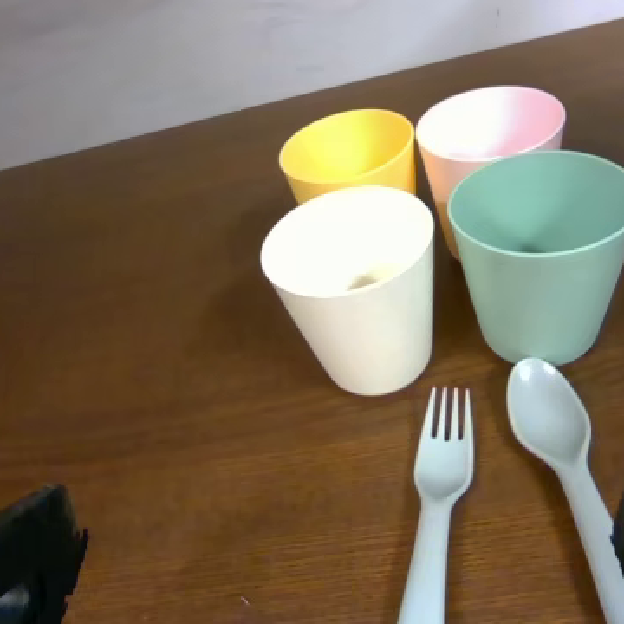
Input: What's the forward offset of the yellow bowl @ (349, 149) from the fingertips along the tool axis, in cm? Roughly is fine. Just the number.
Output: 28
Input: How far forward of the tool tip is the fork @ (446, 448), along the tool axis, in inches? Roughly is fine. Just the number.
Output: 5
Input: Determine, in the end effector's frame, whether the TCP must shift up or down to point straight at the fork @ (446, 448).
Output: down
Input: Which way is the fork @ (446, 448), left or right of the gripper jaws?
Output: right
